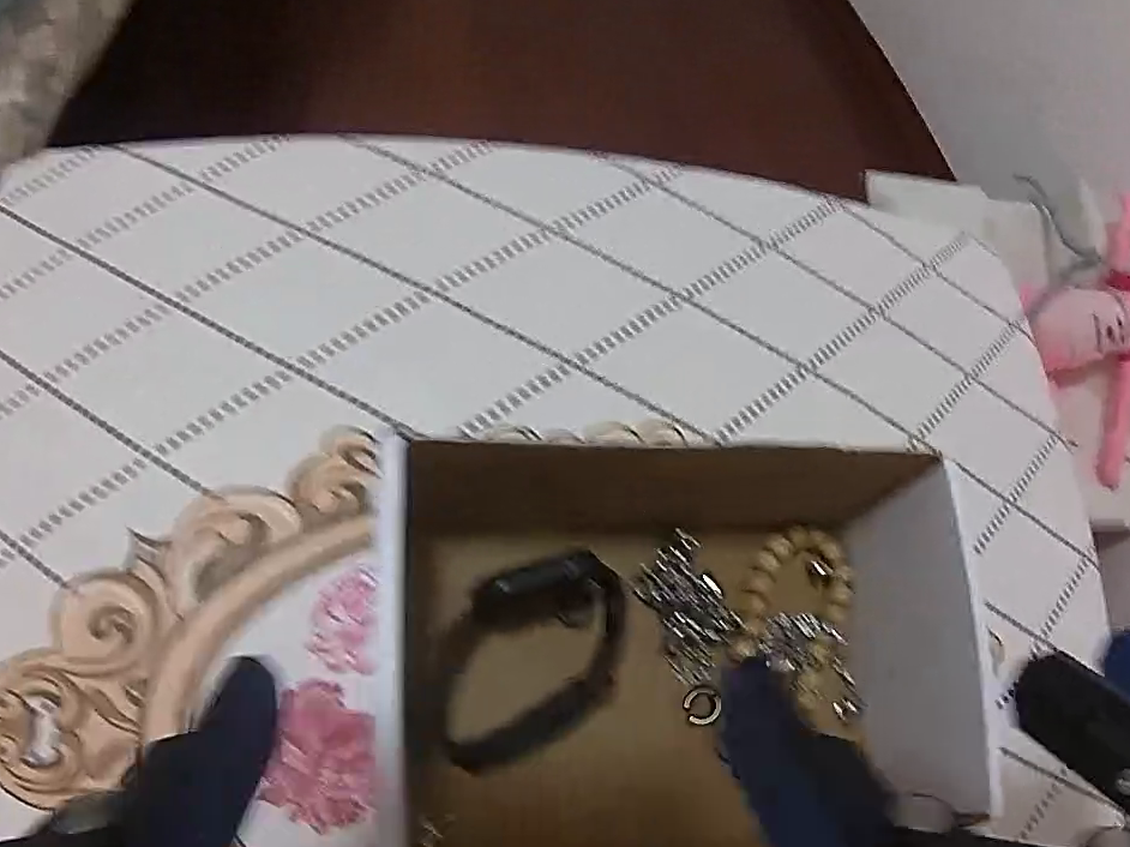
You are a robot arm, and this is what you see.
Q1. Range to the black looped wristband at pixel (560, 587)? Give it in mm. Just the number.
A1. 216

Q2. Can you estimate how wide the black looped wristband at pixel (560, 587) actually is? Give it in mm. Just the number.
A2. 63

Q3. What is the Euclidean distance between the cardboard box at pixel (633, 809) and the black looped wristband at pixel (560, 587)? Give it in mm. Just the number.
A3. 81

